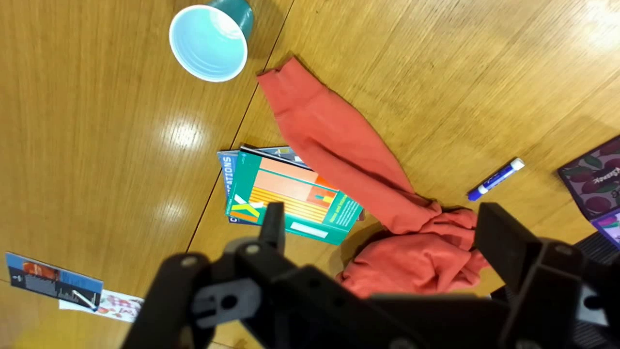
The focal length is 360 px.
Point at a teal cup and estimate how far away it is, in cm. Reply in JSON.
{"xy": [211, 43], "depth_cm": 47.8}
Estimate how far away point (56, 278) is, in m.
1.084
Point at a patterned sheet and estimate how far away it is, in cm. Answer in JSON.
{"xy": [119, 307], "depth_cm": 118.0}
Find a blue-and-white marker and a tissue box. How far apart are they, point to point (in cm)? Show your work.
Blue-and-white marker: at (496, 180), depth ≈ 68.1 cm
Tissue box: at (598, 180), depth ≈ 59.5 cm
Gap in the image plane ≈ 12.5 cm
Depth gap = 68.1 - 59.5 = 8.6 cm
Total distance = √(gap in the image plane² + depth gap²) = √(12.5² + 8.6²) = 15.2 cm
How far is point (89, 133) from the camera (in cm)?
69.5
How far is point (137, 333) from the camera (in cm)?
8.1
